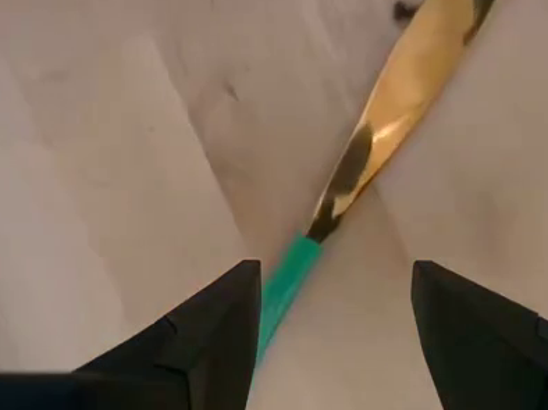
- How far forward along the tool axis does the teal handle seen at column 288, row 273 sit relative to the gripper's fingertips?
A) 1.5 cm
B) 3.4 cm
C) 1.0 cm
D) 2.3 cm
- B) 3.4 cm
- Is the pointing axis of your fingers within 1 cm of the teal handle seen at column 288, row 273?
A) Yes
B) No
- B) No
